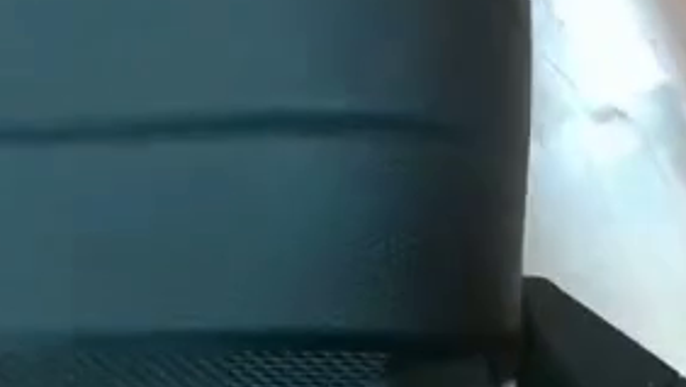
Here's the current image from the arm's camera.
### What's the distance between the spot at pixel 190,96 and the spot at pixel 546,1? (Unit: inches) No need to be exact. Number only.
3

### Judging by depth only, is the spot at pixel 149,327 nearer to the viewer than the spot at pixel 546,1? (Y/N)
Y

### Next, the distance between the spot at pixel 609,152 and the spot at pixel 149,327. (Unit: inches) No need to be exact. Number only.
4

